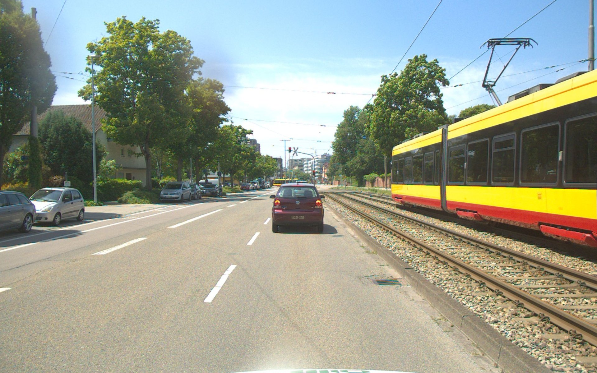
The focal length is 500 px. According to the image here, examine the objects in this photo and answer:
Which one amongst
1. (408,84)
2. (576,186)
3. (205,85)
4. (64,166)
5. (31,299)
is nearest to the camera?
(31,299)

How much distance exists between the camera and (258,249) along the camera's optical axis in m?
11.7

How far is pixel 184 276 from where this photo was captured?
8299 millimetres

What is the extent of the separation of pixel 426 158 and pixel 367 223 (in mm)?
4695

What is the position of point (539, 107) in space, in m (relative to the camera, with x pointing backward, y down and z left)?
(-11.32, -1.64, -5.32)

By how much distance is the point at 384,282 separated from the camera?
8098mm

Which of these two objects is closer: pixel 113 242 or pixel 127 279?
pixel 127 279

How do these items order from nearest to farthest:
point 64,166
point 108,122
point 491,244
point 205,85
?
point 491,244 < point 64,166 < point 108,122 < point 205,85

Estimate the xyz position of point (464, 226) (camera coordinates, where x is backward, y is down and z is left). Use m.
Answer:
(-16.87, 1.39, -5.41)

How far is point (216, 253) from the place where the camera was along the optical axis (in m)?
11.0

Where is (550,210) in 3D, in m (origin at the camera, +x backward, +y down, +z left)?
(-10.76, 0.56, -5.29)

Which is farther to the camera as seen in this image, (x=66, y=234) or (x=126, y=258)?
(x=66, y=234)

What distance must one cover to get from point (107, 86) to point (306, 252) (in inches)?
1339

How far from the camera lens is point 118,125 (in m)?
41.4

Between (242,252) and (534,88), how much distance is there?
8.13 metres

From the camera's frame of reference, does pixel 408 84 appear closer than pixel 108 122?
No

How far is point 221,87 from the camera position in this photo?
182 ft

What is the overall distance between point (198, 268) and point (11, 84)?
2162 centimetres

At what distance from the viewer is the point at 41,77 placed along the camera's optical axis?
86.7 ft

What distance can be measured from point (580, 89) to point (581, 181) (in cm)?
168

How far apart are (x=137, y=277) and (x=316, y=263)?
3342 millimetres

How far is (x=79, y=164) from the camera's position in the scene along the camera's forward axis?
122 feet

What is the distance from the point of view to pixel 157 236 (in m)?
14.2
